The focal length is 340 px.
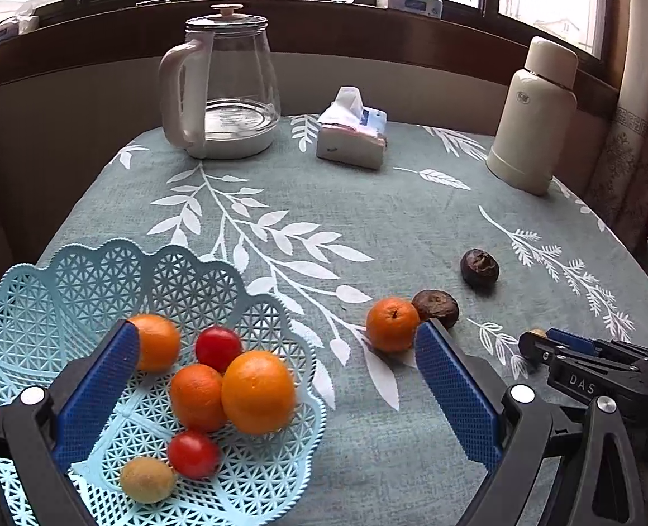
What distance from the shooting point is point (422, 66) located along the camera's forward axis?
0.640 m

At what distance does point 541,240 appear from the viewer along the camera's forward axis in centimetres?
38.2

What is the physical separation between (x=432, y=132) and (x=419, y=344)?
57.2cm

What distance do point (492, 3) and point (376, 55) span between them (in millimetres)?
423

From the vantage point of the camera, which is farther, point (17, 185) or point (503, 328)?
point (17, 185)

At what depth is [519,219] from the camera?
410 mm

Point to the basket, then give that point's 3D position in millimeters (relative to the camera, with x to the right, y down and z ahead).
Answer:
(54, 285), at (-183, 21, 183)

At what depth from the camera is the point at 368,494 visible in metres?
0.166

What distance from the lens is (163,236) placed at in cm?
29.5

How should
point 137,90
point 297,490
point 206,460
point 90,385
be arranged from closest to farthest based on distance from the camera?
point 90,385 → point 297,490 → point 206,460 → point 137,90

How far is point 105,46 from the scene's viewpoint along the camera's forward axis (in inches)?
19.51

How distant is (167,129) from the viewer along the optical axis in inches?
14.08

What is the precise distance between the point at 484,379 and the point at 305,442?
9.7 centimetres

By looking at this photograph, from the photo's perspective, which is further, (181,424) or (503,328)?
(503,328)

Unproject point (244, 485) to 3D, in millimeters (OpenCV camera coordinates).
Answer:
(-35, 113, 144)

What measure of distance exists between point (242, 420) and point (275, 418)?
16mm

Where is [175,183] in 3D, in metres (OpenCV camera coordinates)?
(-0.170, -0.091, 0.363)

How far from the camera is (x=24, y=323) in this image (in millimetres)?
161
